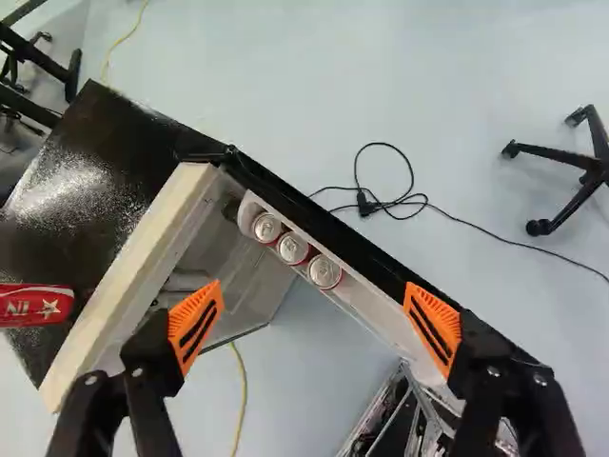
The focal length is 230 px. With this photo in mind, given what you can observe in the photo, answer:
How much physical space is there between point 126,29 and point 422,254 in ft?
9.336

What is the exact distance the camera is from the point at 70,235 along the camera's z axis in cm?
37.2

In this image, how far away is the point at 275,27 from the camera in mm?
1482

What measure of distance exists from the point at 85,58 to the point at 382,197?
2.733 meters

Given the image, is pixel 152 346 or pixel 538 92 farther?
pixel 538 92

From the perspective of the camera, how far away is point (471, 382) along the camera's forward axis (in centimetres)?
10.2

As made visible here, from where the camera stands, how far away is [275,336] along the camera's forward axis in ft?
3.402

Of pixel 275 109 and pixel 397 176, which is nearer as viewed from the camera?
pixel 397 176

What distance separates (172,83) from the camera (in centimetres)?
156.1

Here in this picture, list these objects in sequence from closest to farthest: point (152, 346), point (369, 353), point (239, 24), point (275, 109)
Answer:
1. point (152, 346)
2. point (369, 353)
3. point (275, 109)
4. point (239, 24)

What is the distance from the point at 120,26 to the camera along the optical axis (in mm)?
1841

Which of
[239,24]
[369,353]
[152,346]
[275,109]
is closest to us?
[152,346]

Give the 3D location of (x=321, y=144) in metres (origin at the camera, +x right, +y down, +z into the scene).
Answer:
(0.040, -0.508, 1.232)

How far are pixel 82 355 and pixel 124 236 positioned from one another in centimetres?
18.1

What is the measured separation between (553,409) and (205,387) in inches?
51.01

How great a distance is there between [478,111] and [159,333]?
1482mm

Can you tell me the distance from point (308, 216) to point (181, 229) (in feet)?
0.678

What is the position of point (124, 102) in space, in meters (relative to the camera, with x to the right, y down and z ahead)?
(-0.350, -0.250, 0.411)

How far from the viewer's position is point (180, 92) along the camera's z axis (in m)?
1.527

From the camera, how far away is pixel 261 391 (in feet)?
3.274

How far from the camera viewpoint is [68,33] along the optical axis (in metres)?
2.007

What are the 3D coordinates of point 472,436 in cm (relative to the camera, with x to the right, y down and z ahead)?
(5.7, 7.2, 7.9)

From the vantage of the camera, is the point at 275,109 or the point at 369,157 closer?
the point at 369,157
